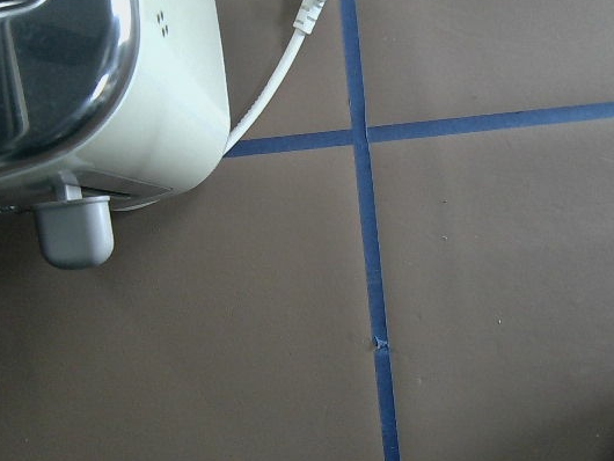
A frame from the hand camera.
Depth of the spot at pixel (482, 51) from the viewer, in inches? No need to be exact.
About 13 inches from the camera.

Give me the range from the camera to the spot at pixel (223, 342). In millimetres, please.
The spot at pixel (223, 342) sits about 347 millimetres away.

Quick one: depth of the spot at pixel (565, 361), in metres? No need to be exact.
The camera is 0.34 metres from the spot at pixel (565, 361).

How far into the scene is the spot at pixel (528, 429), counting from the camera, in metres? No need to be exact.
Close to 0.34 metres.

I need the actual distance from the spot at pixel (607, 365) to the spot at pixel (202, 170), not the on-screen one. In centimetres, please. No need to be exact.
28 centimetres or so.

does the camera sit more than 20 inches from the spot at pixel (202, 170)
No.

